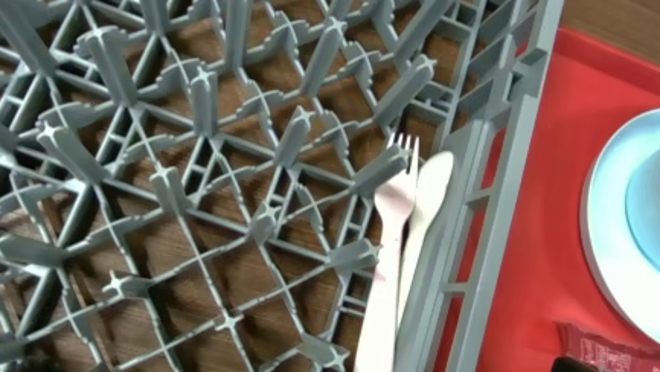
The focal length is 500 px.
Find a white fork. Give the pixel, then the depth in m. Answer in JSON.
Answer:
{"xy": [387, 284], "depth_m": 0.289}

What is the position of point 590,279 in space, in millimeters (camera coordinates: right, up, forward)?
(189, -68, 363)

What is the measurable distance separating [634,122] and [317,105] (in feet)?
0.80

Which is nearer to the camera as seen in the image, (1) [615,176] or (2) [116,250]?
(2) [116,250]

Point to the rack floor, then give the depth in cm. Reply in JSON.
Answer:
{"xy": [125, 162], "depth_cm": 29.5}

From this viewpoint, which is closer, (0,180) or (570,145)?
(0,180)

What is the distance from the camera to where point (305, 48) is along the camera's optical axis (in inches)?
13.65

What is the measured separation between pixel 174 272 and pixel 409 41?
0.21 meters

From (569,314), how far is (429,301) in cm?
14.3

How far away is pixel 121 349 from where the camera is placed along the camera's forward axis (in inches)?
11.16

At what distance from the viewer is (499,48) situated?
1.082 feet

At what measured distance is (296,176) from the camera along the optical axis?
12.44 inches

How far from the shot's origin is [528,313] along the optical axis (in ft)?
1.14

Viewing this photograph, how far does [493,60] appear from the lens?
33.9 cm

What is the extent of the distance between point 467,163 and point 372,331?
4.47 inches

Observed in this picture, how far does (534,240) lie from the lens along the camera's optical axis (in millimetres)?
360

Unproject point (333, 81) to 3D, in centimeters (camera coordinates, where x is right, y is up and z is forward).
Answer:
(0.2, 7.1, 34.1)

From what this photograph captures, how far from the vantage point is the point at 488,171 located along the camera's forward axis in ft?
1.04

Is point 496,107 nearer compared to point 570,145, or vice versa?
point 496,107
